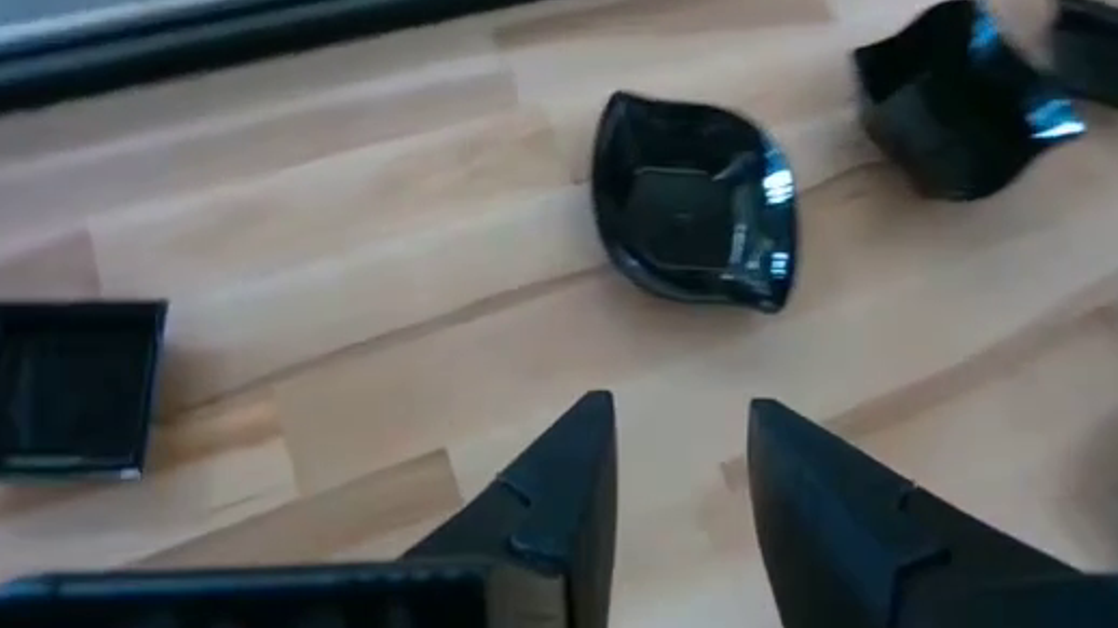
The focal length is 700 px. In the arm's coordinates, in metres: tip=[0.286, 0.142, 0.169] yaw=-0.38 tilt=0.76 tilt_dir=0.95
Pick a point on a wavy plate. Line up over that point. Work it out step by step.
Wavy plate: pixel (691, 201)
Spot straight below the gripper: (560, 518)
Error right in the image ≈ 0.048 m
Error up in the image ≈ 0.127 m
Image right, in the arm's axes = (cos(yaw), sin(yaw)) = (cos(-0.38), sin(-0.38)) = (0.929, -0.371)
Image up, in the arm's axes = (-sin(yaw), cos(yaw)) = (0.371, 0.929)
Move = error right · image right + error up · image up = 0.048 · (0.929, -0.371) + 0.127 · (0.371, 0.929) = (0.092, 0.100) m
Goal = tip + move = (0.286, 0.142) + (0.092, 0.100) = (0.378, 0.242) m
Length of the move = √(0.092² + 0.100²) = 0.136 m
Lined up to begin with (within 0.02 m)? 0.136 ≥ 0.02, so no
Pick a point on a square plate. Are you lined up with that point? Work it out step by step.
Square plate: pixel (50, 389)
Spot straight below the gripper: (560, 518)
Error right in the image ≈ -0.178 m
Error up in the image ≈ 0.039 m
Image right, in the arm's axes = (cos(yaw), sin(yaw)) = (cos(-0.38), sin(-0.38)) = (0.929, -0.371)
Image up, in the arm's axes = (-sin(yaw), cos(yaw)) = (0.371, 0.929)
Move = error right · image right + error up · image up = -0.178 · (0.929, -0.371) + 0.039 · (0.371, 0.929) = (-0.151, 0.102) m
Goal = tip + move = (0.286, 0.142) + (-0.151, 0.102) = (0.135, 0.244) m
Length of the move = √((-0.151)² + 0.102²) = 0.182 m
Lined up (within 0.02 m)? 0.182 ≥ 0.02, so no
